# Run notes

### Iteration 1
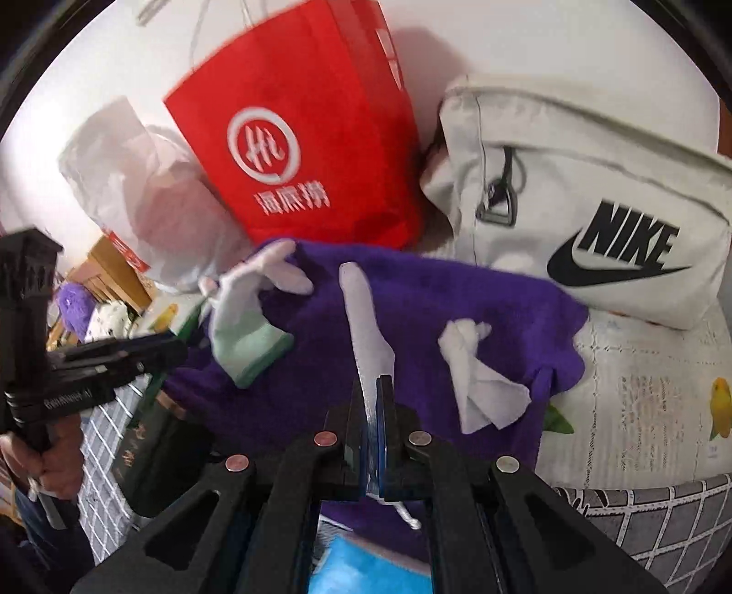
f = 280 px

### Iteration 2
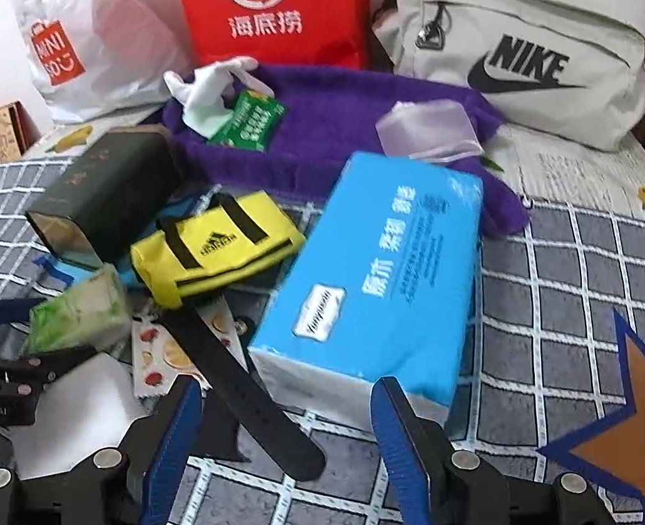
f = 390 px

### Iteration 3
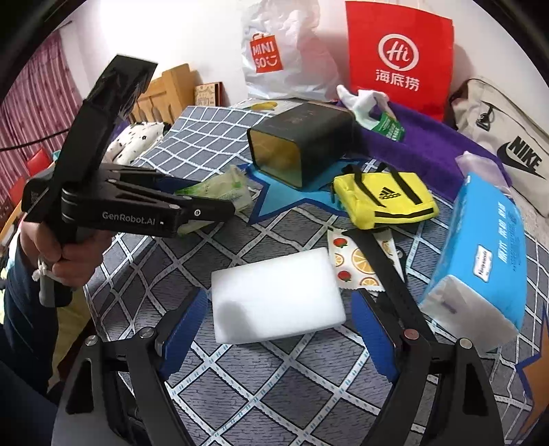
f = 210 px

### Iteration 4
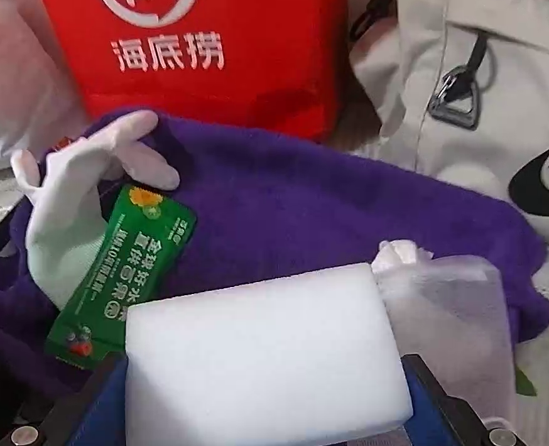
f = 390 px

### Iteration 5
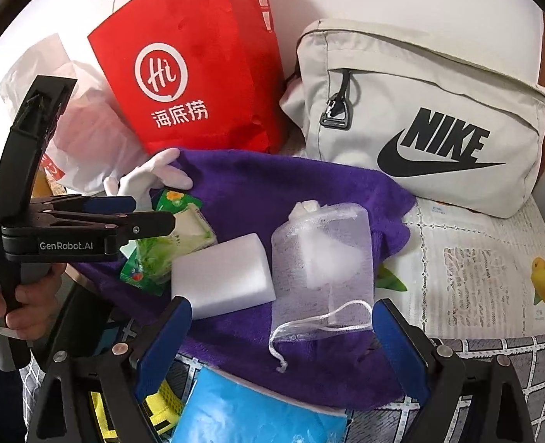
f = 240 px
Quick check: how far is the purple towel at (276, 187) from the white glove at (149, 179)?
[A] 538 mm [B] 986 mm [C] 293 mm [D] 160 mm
D
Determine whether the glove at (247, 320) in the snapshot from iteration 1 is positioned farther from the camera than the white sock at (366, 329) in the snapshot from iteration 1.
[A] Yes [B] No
A
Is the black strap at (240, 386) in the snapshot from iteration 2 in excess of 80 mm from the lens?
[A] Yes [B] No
A
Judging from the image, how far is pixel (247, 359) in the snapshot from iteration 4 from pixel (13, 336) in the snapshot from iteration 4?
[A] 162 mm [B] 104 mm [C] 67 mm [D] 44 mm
A
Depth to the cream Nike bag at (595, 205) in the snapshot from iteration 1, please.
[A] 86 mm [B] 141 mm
B
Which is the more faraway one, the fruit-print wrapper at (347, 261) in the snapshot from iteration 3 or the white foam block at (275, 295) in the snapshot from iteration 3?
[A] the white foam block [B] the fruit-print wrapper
B
